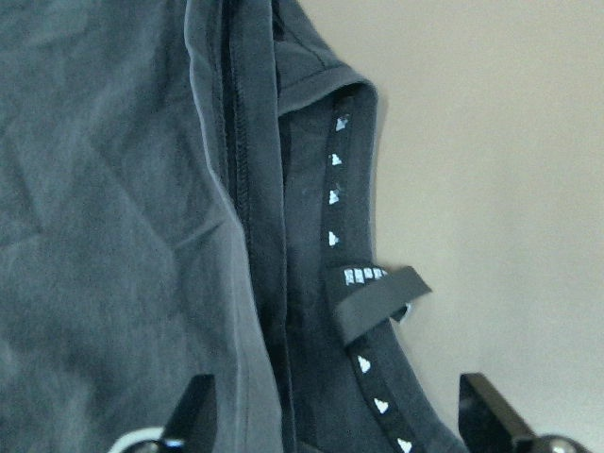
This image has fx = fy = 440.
Work out how far point [395, 323] is from the camera's viewpoint.
=> I'd say 0.208 meters.
Point [52, 220] to point [269, 255], how far?
=> Around 0.129 meters, point to point.
how about point [89, 261], is it farther than 0.12 meters from the camera
True or false?
=> True.
I need to know if point [269, 255] is closer than 0.5 meters to the camera. True or false?
=> True.
